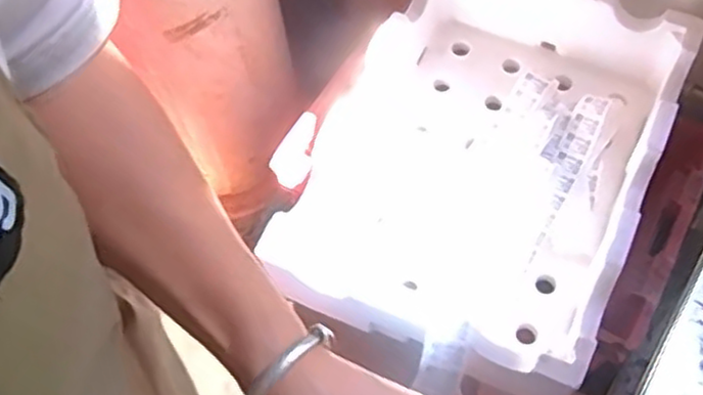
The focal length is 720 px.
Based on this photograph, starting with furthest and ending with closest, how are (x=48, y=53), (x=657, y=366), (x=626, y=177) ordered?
(x=626, y=177), (x=657, y=366), (x=48, y=53)

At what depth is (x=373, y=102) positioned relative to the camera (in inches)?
49.03

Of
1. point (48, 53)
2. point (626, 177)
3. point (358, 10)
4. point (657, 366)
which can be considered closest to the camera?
point (48, 53)

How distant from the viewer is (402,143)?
120.7cm

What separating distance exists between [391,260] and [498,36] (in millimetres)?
455

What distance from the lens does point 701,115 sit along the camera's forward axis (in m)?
1.192

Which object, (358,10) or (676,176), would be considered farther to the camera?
(358,10)

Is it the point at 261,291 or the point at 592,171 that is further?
the point at 592,171

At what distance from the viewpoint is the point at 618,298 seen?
104.6 cm

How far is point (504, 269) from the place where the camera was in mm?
1048

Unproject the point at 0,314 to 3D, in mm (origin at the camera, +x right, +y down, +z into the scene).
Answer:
(-107, 36, 232)

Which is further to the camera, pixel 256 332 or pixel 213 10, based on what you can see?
pixel 213 10

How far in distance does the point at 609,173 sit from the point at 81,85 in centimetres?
88.9

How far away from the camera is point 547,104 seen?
1146 millimetres

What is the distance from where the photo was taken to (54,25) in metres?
0.340

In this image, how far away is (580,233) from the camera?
1.045m

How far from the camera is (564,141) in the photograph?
110.8 cm

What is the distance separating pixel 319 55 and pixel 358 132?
49.6cm

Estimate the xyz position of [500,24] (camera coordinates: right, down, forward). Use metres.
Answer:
(0.255, -0.297, 1.222)

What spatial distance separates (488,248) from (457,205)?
9.2cm

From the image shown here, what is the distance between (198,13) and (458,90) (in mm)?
428

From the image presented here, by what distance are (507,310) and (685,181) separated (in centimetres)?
37.5

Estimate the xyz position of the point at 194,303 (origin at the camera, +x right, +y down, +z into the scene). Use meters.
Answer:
(-0.074, 0.051, 0.352)
